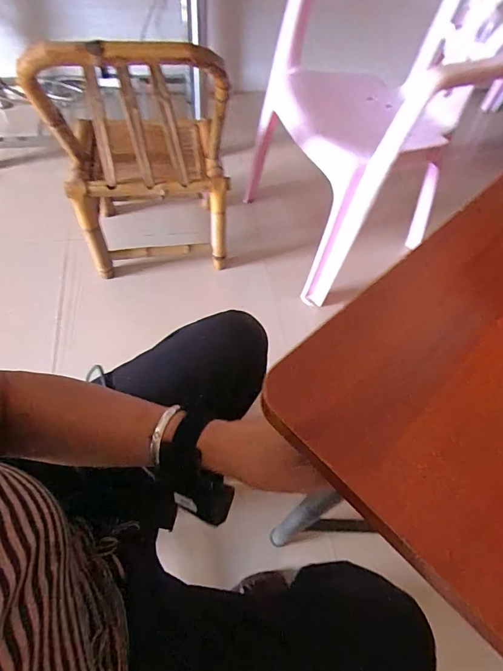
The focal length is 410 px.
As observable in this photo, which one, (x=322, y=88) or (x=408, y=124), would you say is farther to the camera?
(x=322, y=88)

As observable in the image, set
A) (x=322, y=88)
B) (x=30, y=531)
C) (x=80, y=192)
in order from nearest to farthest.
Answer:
1. (x=30, y=531)
2. (x=80, y=192)
3. (x=322, y=88)

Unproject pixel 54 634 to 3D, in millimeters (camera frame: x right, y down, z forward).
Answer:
(-117, 177, 242)

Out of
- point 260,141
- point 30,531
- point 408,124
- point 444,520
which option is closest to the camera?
point 444,520

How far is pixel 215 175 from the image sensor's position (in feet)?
3.353

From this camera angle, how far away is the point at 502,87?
1.778m

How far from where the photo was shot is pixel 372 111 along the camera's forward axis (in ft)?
3.793

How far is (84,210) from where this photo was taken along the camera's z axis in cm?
97.3

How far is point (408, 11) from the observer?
1.179 meters

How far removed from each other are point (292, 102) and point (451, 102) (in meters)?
0.407

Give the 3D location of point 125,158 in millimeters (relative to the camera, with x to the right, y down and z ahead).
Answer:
(-313, -440, 1015)

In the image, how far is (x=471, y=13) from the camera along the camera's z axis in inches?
39.17

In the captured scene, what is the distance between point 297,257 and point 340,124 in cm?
39.4

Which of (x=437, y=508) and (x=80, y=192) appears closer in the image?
(x=437, y=508)

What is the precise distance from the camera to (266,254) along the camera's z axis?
127.6 cm

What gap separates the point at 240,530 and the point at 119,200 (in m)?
1.021

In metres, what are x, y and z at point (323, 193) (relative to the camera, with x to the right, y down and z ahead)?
(0.234, -0.459, 1.317)

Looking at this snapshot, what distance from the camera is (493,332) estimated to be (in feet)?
0.856

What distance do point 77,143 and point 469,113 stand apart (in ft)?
5.925

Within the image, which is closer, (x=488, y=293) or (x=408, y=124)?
(x=488, y=293)

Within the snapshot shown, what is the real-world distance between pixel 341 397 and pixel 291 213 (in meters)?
1.236

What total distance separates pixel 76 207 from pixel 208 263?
1.294 ft

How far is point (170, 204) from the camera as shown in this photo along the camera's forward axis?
4.374 ft
